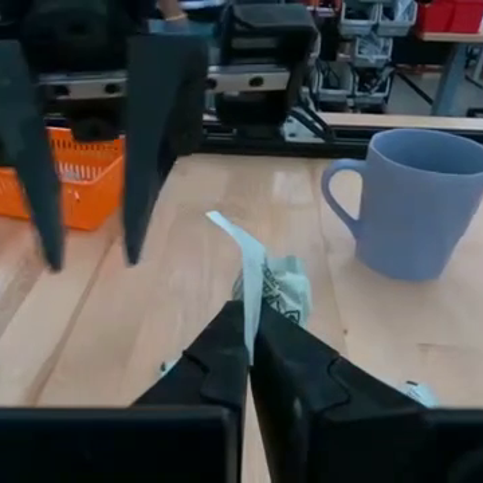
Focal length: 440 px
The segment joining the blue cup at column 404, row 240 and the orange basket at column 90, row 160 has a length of 32.2 cm.
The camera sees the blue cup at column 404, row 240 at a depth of 32.3 cm.
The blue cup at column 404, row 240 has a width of 10.5 cm.
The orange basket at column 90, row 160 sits 47.1 cm from the camera.
